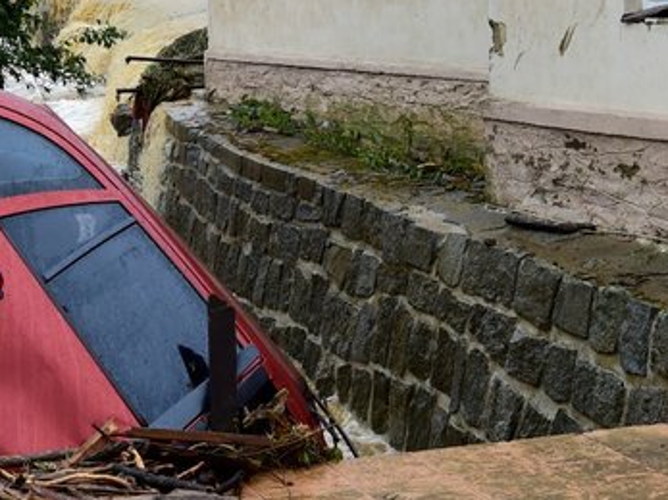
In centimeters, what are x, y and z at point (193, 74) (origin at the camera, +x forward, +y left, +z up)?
(1814, 162, 202)

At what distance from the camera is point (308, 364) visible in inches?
456

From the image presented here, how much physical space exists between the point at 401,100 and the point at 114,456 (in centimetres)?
793

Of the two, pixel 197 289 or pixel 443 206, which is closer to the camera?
pixel 197 289

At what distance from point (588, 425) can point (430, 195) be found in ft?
10.6

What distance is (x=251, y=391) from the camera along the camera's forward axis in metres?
7.06

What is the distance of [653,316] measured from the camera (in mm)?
7420

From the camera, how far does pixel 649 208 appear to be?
856cm

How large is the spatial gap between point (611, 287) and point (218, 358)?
9.73 feet

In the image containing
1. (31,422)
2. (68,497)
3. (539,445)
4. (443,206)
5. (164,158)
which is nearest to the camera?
(68,497)

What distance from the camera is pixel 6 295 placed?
22.2 feet

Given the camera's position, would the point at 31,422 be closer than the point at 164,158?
Yes

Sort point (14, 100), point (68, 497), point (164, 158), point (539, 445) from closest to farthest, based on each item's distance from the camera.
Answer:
1. point (68, 497)
2. point (539, 445)
3. point (14, 100)
4. point (164, 158)

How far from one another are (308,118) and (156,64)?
5.14 metres

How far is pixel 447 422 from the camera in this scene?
9321 millimetres

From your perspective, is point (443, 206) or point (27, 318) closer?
point (27, 318)

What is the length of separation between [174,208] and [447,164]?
4.37 meters

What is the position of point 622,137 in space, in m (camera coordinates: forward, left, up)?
(8.64, -1.56, 0.61)

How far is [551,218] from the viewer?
30.3ft

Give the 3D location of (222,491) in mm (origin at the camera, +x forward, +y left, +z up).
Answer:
(4965, 347, -744)

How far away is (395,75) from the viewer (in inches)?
502

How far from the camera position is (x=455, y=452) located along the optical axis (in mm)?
5388

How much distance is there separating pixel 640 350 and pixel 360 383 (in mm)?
3406
